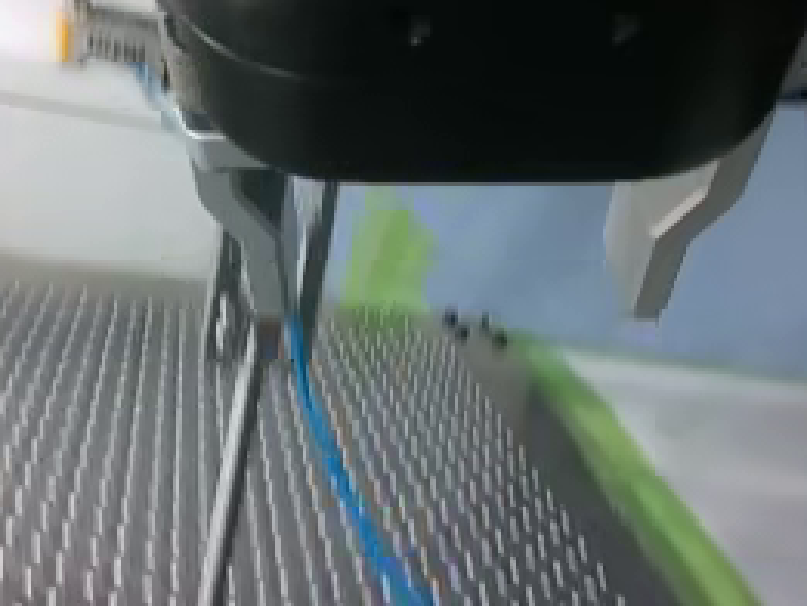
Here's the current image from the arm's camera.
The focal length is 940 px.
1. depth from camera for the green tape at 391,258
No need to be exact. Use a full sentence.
The distance between the lens and the green tape at 391,258 is 73 centimetres.
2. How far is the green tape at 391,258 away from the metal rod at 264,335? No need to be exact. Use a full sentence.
Measured point to point, the green tape at 391,258 and the metal rod at 264,335 are 46 centimetres apart.
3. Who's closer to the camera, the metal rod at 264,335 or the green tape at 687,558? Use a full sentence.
Of the two, the metal rod at 264,335 and the green tape at 687,558, the one nearest the camera is the metal rod.
